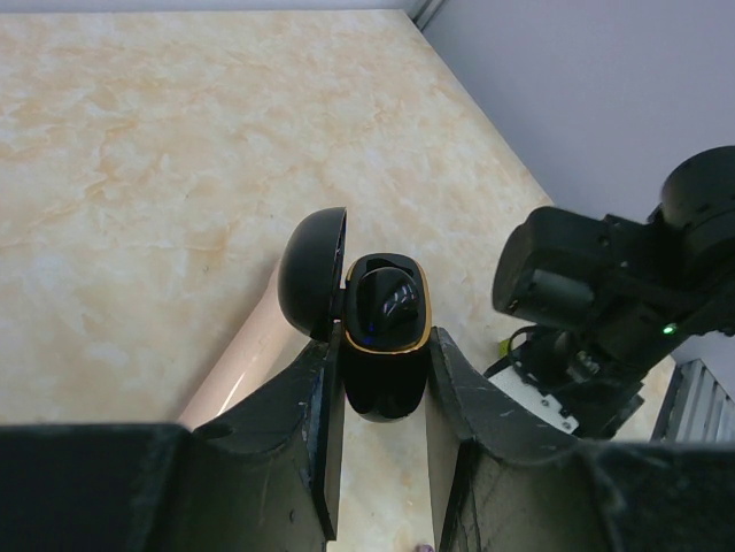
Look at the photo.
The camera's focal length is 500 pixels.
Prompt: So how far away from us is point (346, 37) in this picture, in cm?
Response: about 66.6 centimetres

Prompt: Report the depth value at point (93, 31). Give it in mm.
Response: about 445 millimetres

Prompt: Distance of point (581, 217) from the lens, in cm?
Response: about 28.6 centimetres

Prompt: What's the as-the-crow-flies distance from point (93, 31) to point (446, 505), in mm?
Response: about 511 millimetres

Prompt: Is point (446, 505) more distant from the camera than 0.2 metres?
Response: no

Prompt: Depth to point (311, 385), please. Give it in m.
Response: about 0.097 metres

